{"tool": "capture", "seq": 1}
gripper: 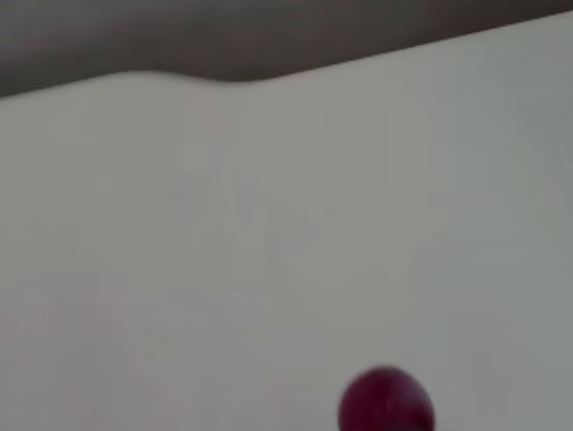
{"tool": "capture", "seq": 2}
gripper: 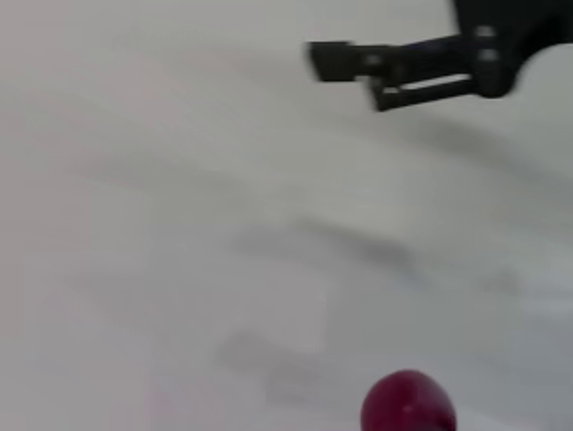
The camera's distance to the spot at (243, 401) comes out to 0.48 meters.
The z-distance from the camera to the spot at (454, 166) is 0.56 meters.
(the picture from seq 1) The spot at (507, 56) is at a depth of 0.50 meters.
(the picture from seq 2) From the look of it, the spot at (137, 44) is 0.62 meters from the camera.
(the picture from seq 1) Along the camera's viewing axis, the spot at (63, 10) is 0.49 meters out.
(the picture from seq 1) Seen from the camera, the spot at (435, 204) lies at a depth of 0.45 meters.
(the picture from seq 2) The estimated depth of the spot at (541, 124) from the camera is 0.57 meters.
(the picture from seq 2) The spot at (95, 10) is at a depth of 0.64 meters.
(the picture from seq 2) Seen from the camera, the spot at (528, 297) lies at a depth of 0.51 meters.
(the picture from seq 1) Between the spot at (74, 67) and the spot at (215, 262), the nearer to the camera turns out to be the spot at (215, 262).
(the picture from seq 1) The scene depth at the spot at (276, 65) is 0.54 meters.
